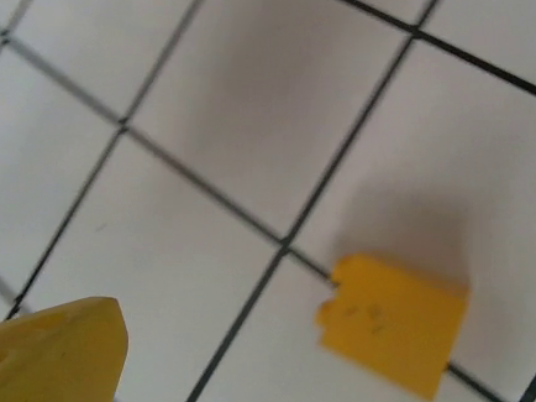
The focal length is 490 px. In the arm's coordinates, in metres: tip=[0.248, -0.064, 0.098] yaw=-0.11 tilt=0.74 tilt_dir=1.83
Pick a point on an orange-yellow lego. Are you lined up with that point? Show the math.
Orange-yellow lego: pixel (393, 319)
Where the gripper would land if it went straight down: (403, 292)
Offset right in the picture ≈ -0.003 m
Offset up in the picture ≈ -0.008 m
Picture right, in the arm's axes = (cos(yaw), sin(yaw)) = (cos(-0.11), sin(-0.11)) = (0.994, -0.110)
Picture up, in the arm's axes = (-sin(yaw), cos(yaw)) = (0.110, 0.994)
Move = offset right * picture right + offset up * picture up = -0.003 * (0.994, -0.110) + (-0.008) * (0.110, 0.994) = (-0.004, -0.008) m
Target = tip + move = (0.248, -0.064) + (-0.004, -0.008) = (0.244, -0.072) m
Distance to move = sqrt((-0.004)^2 + (-0.008)^2) = 0.009 m
Lined up (within 0.02 m)? 0.009 < 0.02, so yes
